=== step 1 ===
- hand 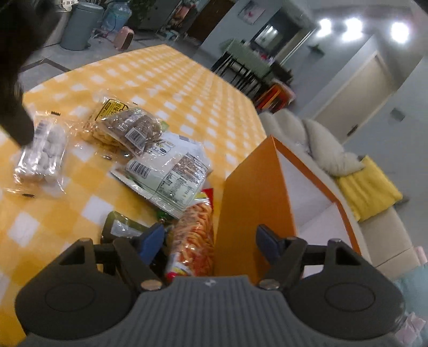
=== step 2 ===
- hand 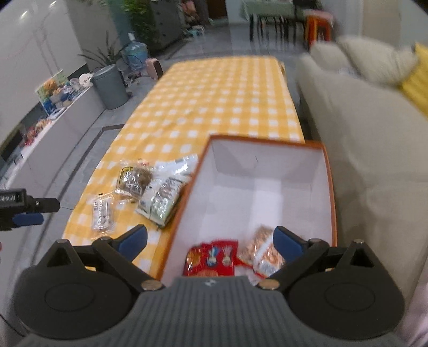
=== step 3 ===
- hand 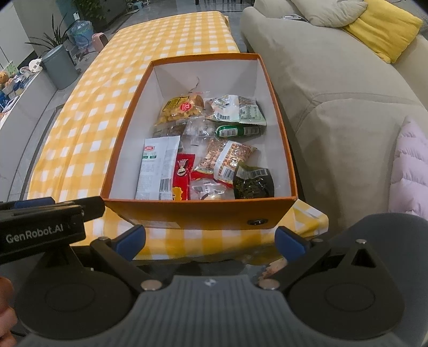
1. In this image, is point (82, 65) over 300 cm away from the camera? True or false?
false
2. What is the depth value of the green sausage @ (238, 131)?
33.3 cm
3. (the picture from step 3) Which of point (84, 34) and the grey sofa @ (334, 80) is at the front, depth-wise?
the grey sofa @ (334, 80)
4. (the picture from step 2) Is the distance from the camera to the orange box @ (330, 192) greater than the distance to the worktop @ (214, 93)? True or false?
false
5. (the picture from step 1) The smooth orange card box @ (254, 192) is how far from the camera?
22.9 cm
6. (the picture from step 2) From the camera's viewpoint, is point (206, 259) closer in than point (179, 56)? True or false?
true
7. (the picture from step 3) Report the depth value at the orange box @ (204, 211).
21.6 cm
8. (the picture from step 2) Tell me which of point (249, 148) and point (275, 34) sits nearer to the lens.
point (249, 148)
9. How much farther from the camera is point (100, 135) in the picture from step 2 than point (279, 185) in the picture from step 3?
113.4 cm
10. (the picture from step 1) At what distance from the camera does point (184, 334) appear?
3.5 cm
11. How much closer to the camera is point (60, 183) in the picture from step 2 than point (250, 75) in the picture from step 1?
214.3 cm
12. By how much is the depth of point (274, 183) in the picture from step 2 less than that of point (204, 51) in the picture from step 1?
387.2 cm
